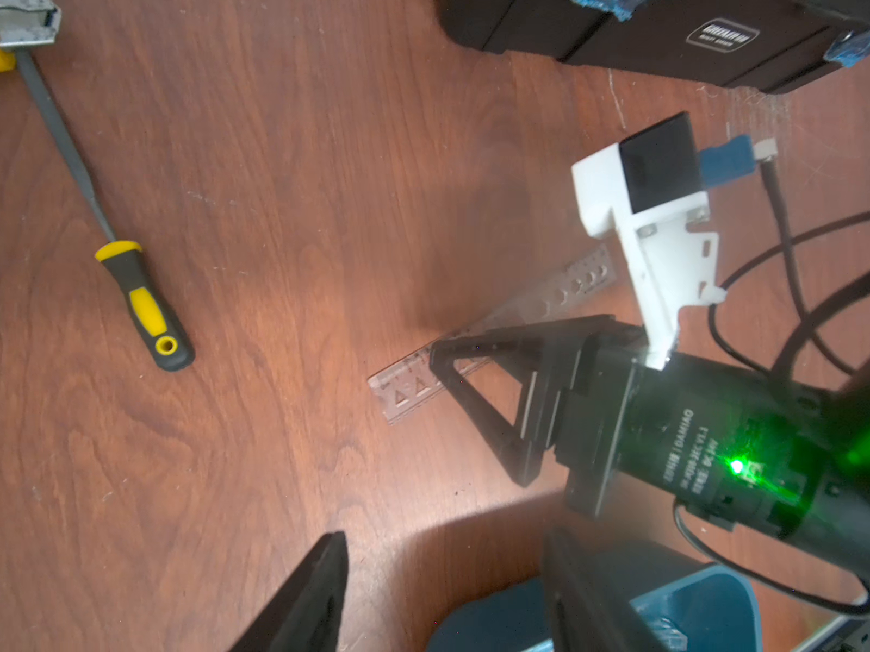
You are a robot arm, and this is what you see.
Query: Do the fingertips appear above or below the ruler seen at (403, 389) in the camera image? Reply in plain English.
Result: In the camera image, the fingertips are below the ruler seen at (403, 389).
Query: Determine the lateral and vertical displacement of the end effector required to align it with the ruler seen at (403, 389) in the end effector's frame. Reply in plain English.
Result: The in-plane displacement from the gripper axis to the ruler seen at (403, 389) amounts to 3.0 centimetres to the left and 5.0 centimetres down.
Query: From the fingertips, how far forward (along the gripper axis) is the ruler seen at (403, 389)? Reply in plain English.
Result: The approach depth from the fingertips to the ruler seen at (403, 389) is about 13.1 centimetres.
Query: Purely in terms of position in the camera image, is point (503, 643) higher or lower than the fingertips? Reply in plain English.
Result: In the camera image, point (503, 643) appears lower than the fingertips.
